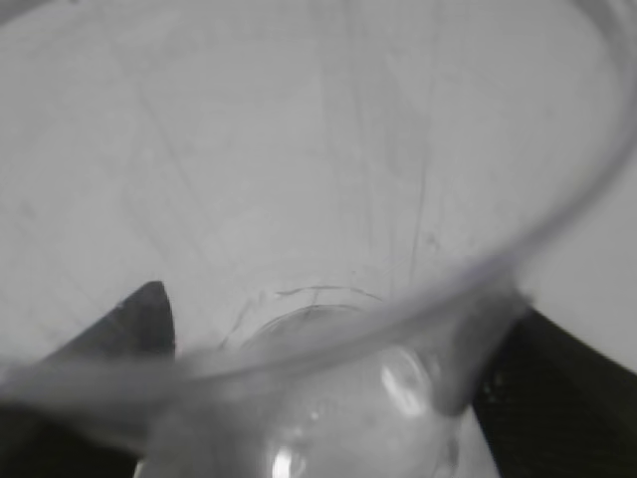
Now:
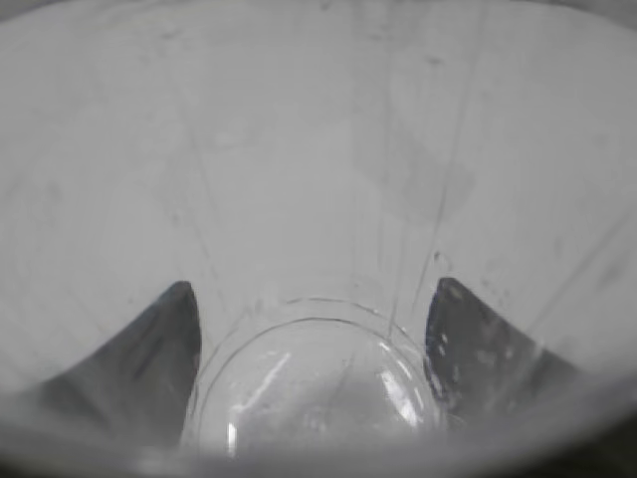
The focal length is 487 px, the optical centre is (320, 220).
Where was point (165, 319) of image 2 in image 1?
on the gripper
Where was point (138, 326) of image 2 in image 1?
on the gripper
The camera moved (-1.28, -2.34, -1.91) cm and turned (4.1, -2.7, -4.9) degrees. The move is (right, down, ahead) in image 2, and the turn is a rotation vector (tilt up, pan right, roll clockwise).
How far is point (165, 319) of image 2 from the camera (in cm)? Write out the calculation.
In image 1: it moves with the camera, so can't triangulate
Depth by eye ~ 10.0 cm
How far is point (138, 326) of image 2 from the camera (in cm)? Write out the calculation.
In image 1: it moves with the camera, so can't triangulate
Depth by eye ~ 9.4 cm
